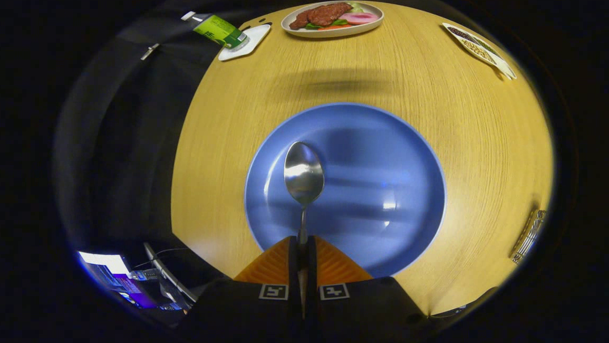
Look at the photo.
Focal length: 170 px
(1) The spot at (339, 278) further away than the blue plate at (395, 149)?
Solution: No.
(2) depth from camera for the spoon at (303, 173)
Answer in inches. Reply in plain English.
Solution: From the lens, the spoon at (303, 173) is about 6.9 in away.
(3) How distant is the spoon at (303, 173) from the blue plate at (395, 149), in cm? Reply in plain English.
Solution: The vector from the blue plate at (395, 149) to the spoon at (303, 173) has a length of 9.5 cm.
